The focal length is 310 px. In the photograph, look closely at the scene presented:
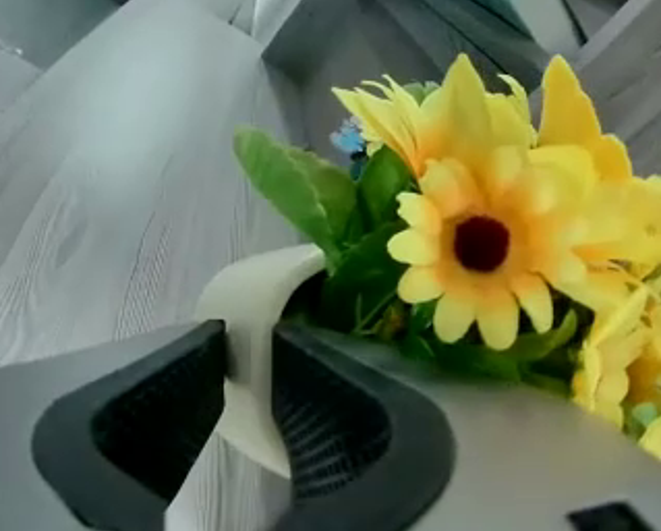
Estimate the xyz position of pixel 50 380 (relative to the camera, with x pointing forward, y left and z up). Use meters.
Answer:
(0.050, 0.056, -0.028)

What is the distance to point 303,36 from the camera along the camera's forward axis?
54.5cm

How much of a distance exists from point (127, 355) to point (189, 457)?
4.7 cm

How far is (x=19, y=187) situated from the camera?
0.177 m

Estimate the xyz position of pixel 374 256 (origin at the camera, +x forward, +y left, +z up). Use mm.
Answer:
(116, -16, 3)

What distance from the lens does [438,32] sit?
341mm

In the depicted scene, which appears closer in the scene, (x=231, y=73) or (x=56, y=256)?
(x=56, y=256)

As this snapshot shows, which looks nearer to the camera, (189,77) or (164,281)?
(164,281)

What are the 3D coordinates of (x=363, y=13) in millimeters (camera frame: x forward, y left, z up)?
(499, -91, 483)

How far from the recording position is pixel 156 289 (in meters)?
0.255

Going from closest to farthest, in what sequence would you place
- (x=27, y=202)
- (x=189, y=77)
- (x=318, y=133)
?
(x=27, y=202), (x=189, y=77), (x=318, y=133)

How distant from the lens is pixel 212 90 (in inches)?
16.29

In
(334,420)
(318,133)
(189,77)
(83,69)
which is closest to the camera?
(334,420)

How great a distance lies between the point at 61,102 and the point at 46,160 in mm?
83

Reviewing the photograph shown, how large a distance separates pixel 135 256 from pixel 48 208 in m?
0.089

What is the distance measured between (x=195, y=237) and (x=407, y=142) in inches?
10.12

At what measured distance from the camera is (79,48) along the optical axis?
0.248 metres

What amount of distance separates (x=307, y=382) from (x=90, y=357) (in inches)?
2.29

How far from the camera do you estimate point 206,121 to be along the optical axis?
14.89 inches

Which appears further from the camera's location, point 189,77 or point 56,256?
point 189,77

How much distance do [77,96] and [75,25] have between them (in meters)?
0.940

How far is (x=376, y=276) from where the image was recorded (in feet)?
0.386

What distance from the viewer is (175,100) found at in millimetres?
347
